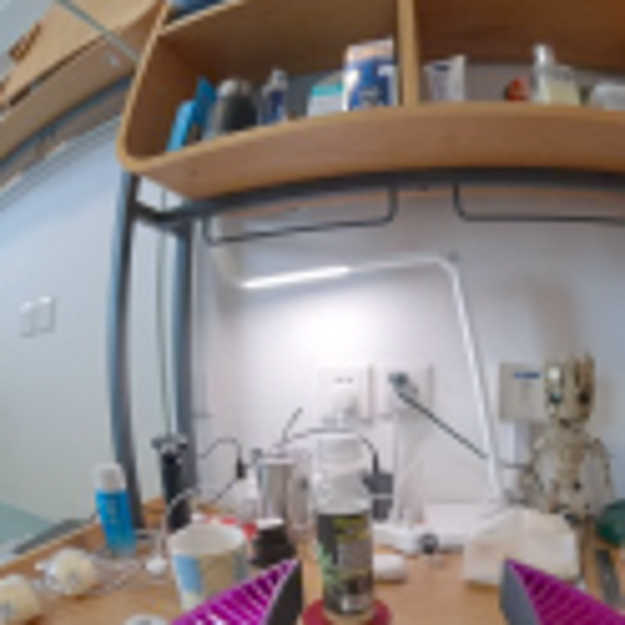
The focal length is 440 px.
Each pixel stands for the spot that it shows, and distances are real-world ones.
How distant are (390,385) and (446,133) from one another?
0.39 m

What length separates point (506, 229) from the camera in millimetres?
650

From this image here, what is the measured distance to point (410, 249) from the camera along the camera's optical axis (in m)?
0.70

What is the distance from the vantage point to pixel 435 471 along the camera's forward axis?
0.64 meters

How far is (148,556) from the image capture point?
19.37 inches

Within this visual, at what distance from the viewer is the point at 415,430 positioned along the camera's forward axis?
0.66 meters

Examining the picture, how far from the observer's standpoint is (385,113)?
44.6 centimetres

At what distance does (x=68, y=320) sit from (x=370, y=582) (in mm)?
932

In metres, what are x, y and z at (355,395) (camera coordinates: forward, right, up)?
(0.687, 0.066, -0.130)

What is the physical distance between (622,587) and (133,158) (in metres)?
0.83

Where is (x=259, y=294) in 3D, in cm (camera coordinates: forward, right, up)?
(77.6, -9.4, 3.3)

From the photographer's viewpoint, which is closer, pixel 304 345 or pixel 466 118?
pixel 466 118

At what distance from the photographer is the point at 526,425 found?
1.926 feet

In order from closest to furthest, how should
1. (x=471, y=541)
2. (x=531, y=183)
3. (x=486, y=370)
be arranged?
(x=471, y=541) < (x=531, y=183) < (x=486, y=370)

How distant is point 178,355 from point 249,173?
1.145 ft

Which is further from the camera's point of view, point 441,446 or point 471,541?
point 441,446

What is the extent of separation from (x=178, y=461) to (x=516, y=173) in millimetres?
616

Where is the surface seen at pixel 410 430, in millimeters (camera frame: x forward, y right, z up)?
(662, 152, -184)

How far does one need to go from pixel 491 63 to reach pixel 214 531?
2.824 ft

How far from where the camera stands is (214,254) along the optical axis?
81.8 cm

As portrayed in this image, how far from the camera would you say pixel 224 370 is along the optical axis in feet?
2.56

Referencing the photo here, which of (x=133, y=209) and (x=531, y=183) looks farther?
(x=133, y=209)

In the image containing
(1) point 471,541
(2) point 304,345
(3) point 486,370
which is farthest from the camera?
(2) point 304,345
